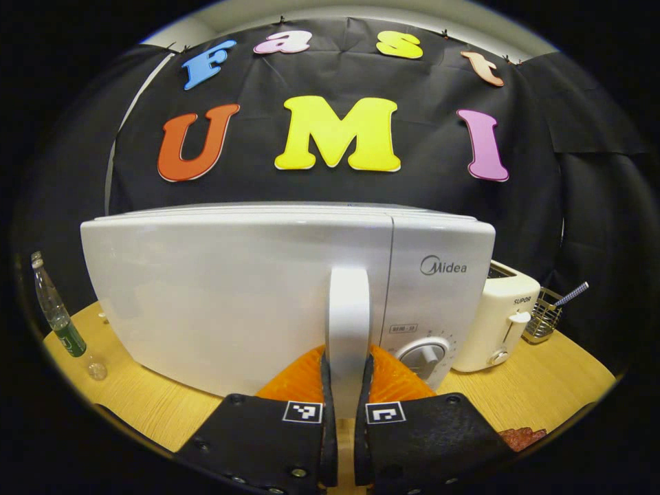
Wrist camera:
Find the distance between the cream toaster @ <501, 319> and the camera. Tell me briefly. The camera is separated from the cream toaster @ <501, 319> by 18.2 centimetres.
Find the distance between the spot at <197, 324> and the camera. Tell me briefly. The camera is separated from the spot at <197, 324> by 13.3 centimetres.
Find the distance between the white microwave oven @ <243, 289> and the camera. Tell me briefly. The camera is separated from the white microwave oven @ <243, 289> by 12.3 centimetres.
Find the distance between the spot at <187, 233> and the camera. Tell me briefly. The camera is separated from the spot at <187, 233> by 11.6 centimetres.
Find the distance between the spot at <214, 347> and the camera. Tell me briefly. The camera is separated from the spot at <214, 347> by 13.8 centimetres.
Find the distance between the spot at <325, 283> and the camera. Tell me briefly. The camera is separated from the spot at <325, 283> by 12.1 centimetres.
